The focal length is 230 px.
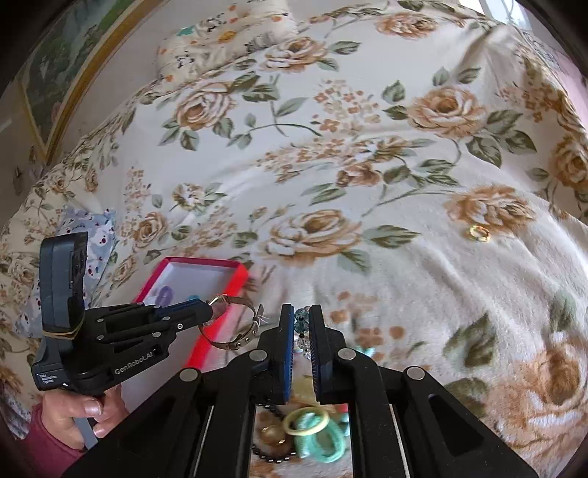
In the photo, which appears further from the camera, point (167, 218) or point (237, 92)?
point (167, 218)

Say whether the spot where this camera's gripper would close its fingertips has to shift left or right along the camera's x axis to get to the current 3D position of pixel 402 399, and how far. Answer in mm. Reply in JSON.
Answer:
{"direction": "right", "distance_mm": 33}

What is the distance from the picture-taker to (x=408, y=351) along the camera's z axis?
6.52 inches

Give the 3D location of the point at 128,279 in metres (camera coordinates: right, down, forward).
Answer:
(-0.458, 0.073, 0.483)

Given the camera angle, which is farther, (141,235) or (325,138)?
(141,235)

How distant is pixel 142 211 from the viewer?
1.843 feet

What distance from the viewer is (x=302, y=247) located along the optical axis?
31.1 centimetres

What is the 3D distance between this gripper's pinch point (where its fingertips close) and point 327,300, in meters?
0.12

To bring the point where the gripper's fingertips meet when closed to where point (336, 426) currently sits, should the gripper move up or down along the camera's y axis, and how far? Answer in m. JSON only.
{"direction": "down", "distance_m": 0.102}

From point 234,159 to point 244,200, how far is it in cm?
11.4

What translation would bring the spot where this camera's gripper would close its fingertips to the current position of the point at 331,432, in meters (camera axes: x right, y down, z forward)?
(0.025, 0.105, 0.006)

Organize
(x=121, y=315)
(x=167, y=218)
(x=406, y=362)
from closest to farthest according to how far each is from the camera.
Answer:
(x=121, y=315) → (x=406, y=362) → (x=167, y=218)

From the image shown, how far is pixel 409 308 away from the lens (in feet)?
0.63

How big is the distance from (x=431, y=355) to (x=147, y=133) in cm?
73.9

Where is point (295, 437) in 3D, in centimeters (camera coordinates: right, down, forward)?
(-0.2, 14.5, 13.4)

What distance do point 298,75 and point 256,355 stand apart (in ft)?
1.72

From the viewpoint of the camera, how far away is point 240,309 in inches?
11.19

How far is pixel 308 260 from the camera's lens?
28.9cm

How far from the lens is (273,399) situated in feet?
0.21

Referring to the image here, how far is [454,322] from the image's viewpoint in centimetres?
16.2

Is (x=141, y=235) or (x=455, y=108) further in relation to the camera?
(x=141, y=235)

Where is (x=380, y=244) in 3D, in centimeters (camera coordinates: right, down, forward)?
(9.8, -1.0, 26.1)

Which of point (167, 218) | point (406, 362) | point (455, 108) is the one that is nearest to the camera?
point (406, 362)

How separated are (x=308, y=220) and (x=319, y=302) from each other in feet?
0.48

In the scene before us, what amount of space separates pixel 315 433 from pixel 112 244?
2.840 feet

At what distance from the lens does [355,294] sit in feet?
0.75

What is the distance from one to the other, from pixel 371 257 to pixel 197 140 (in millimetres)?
490
